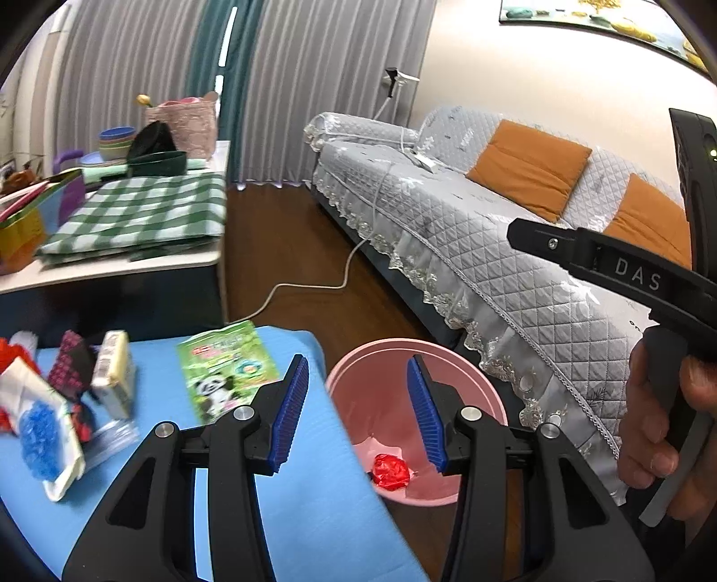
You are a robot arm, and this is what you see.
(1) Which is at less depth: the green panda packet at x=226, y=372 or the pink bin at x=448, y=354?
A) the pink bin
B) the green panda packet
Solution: B
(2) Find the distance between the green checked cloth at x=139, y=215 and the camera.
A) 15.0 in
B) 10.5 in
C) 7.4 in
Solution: B
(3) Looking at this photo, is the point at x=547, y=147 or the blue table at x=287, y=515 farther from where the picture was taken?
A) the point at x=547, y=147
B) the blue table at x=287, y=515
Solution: A
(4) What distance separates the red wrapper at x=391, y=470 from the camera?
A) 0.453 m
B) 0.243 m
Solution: A
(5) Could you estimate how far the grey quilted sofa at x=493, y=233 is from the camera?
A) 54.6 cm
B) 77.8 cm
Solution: A
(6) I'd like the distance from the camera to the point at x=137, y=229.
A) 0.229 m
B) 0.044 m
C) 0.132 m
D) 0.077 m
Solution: A
